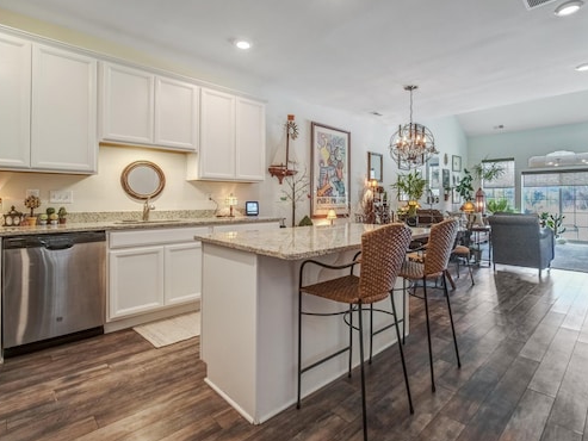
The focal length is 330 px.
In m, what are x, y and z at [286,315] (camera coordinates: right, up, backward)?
(-0.04, -0.55, -1.91)

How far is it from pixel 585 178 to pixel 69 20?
1056 cm

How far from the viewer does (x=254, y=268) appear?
1.73 m

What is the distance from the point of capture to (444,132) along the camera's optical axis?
343 inches

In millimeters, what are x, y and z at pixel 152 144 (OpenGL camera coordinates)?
(-1449, 774, -3474)

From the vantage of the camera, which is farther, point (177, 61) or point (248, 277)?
point (177, 61)

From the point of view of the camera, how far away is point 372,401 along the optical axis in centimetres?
193

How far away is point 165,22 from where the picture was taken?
10.0 ft

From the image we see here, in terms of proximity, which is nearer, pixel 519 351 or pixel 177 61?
pixel 519 351

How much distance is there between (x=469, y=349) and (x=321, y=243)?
1667 mm

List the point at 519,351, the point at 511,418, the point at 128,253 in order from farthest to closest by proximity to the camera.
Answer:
1. the point at 128,253
2. the point at 519,351
3. the point at 511,418

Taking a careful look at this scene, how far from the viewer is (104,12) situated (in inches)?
116

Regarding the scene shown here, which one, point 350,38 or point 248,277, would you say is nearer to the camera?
point 248,277

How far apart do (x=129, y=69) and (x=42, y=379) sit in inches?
108

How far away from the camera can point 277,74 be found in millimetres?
4266

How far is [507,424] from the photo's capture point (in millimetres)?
1685

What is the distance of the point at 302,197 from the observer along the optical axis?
5.25m

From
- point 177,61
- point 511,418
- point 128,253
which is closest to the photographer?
point 511,418

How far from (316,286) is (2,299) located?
235 cm

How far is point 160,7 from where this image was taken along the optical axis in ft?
9.29

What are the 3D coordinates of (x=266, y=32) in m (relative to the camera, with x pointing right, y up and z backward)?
(-0.26, 1.79, -3.20)

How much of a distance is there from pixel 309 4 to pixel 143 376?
3.06 meters

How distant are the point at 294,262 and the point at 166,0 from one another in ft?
7.82
